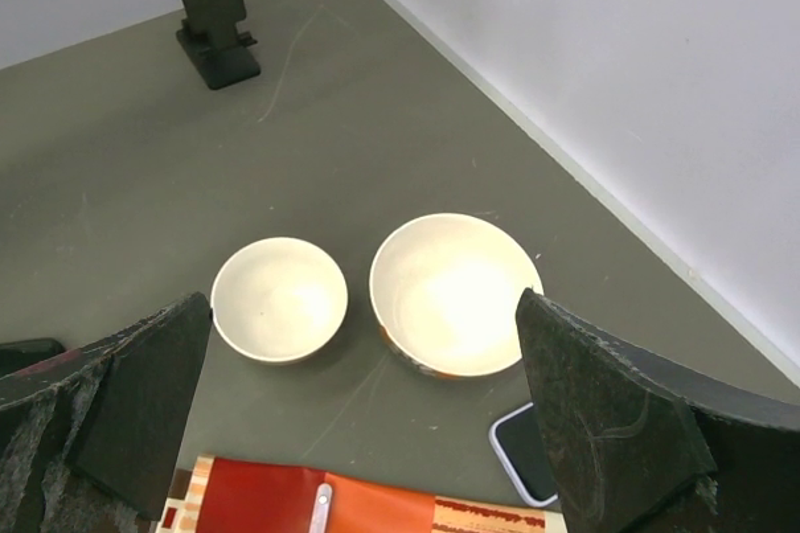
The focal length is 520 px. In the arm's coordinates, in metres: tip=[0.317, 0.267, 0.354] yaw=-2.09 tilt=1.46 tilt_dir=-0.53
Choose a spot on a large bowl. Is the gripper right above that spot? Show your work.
Large bowl: pixel (456, 295)
Spot straight below the gripper: (315, 480)
Error right in the picture: about 0.128 m
Error up in the picture: about 0.167 m
Picture right, in the arm's axes = (cos(yaw), sin(yaw)) = (cos(-2.09), sin(-2.09)) = (-0.496, -0.868)
Picture up, in the arm's axes = (-sin(yaw), cos(yaw)) = (0.868, -0.496)
Move = error right * picture right + error up * picture up = 0.128 * (-0.496, -0.868) + 0.167 * (0.868, -0.496) = (0.081, -0.194) m
Target = tip + move = (0.317, 0.267) + (0.081, -0.194) = (0.398, 0.073) m
Length of the move = sqrt(0.081^2 + (-0.194)^2) = 0.210 m
Lined up (within 0.02 m)? 0.210 >= 0.02, so no
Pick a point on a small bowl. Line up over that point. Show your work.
Small bowl: pixel (279, 299)
Spot straight below the gripper: (315, 480)
Error right in the picture: about -0.044 m
Error up in the picture: about 0.156 m
Picture right, in the arm's axes = (cos(yaw), sin(yaw)) = (cos(-2.09), sin(-2.09)) = (-0.496, -0.868)
Picture up, in the arm's axes = (-sin(yaw), cos(yaw)) = (0.868, -0.496)
Move = error right * picture right + error up * picture up = -0.044 * (-0.496, -0.868) + 0.156 * (0.868, -0.496) = (0.157, -0.039) m
Target = tip + move = (0.317, 0.267) + (0.157, -0.039) = (0.474, 0.228) m
Length of the move = sqrt(0.157^2 + (-0.039)^2) = 0.162 m
Lined up before the move (within 0.02 m)? 0.162 >= 0.02, so no
